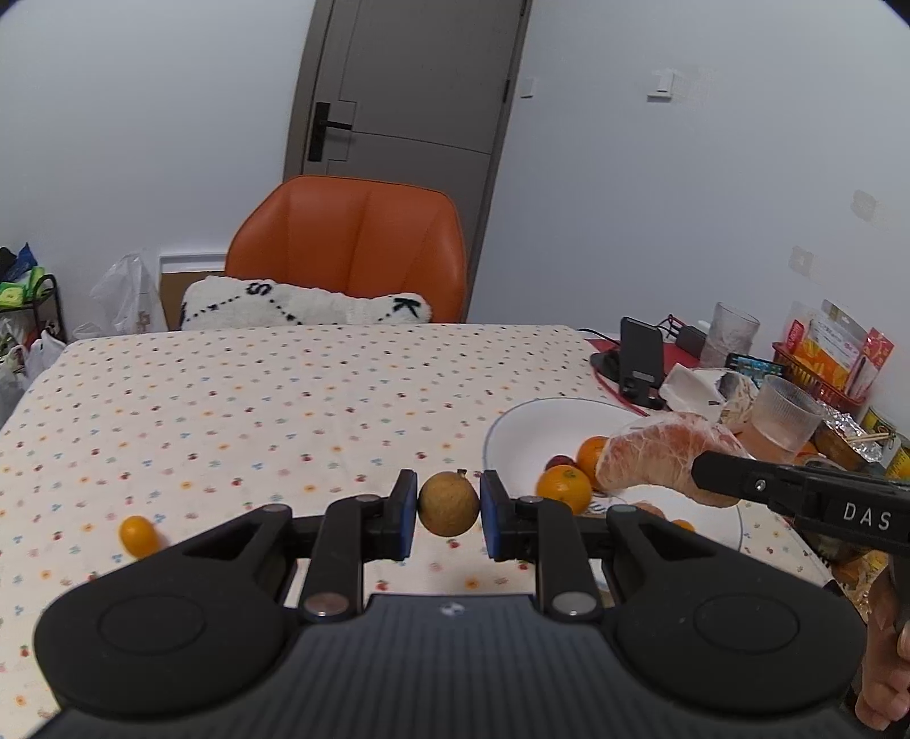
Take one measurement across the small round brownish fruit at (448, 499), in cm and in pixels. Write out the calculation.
Real size ≈ 2.3 cm
Endpoints: (445, 471), (452, 537)
Size in the image = √((452 − 445)² + (537 − 471)²) = 66 px
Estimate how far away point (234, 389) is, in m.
0.351
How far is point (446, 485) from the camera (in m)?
0.138
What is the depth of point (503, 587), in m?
0.230
